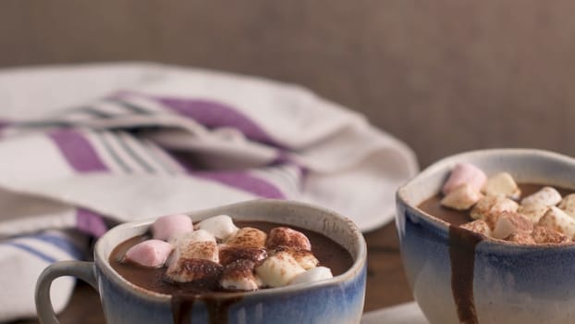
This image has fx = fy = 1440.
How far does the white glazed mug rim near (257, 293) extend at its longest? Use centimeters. 10.1 centimetres.
